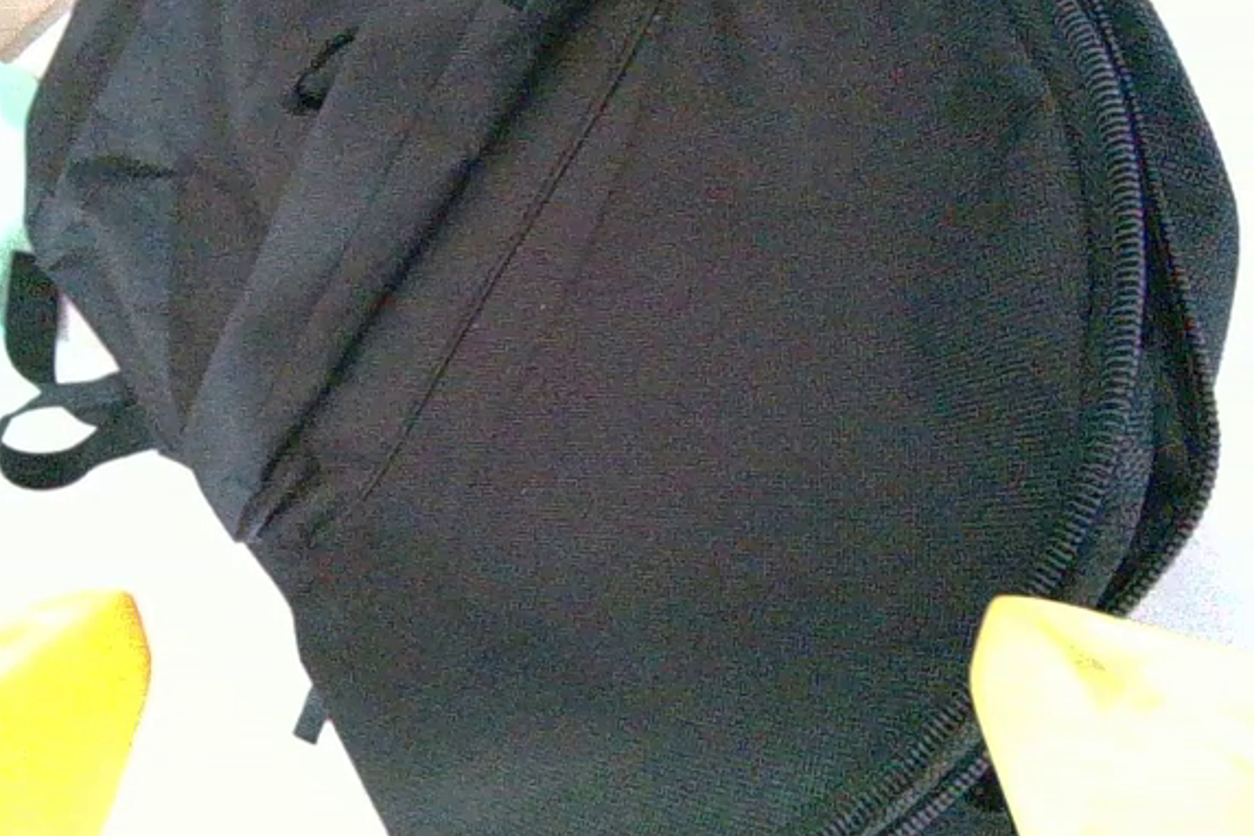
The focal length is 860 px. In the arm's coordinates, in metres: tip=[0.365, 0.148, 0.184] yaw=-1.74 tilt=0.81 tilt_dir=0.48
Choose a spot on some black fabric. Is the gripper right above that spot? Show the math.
Black fabric: pixel (686, 353)
Where the gripper would land: (809, 562)
Offset right in the image ~ -0.033 m
Offset up in the image ~ 0.046 m
Image right, in the arm's axes = (cos(yaw), sin(yaw)) = (cos(-1.74), sin(-1.74)) = (-0.168, -0.986)
Image up, in the arm's axes = (-sin(yaw), cos(yaw)) = (0.986, -0.168)
Move = offset right * image right + offset up * image up = -0.033 * (-0.168, -0.986) + 0.046 * (0.986, -0.168) = (0.051, 0.025) m
Goal = tip + move = (0.365, 0.148) + (0.051, 0.025) = (0.416, 0.173) m
Distance to move = sqrt(0.051**2 + 0.025**2) = 0.057 m
Lined up (within 0.02 m)? 0.057 >= 0.02, so no
